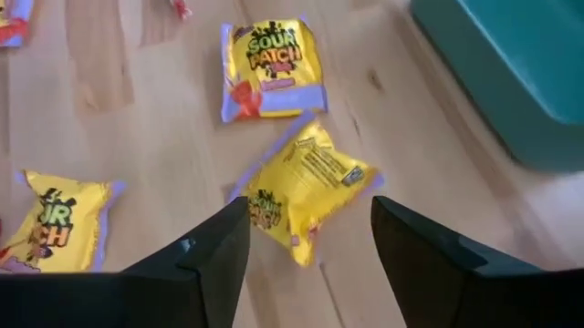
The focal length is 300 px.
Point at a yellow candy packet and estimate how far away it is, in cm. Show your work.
Location: (305, 180)
Opposite edges: (266, 231), (338, 152)
Span in the image = sqrt((338 - 266)^2 + (231 - 152)^2) = 107 px
True span ≈ 6.2 cm
Depth = focal length * true span / span in the image = 300 * 6.2 / 107 = 17.4 cm
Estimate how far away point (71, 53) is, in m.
0.23
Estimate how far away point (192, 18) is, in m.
0.24
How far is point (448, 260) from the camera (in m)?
0.07
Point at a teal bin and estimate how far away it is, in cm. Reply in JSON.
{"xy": [507, 42], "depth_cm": 22.6}
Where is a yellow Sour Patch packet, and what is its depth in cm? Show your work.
Location: (272, 69)
Opposite edges: (223, 73), (320, 64)
Span in the image = sqrt((320 - 223)^2 + (73 - 64)^2) = 97 px
True span ≈ 6.8 cm
Depth = focal length * true span / span in the image = 300 * 6.8 / 97 = 21.0 cm
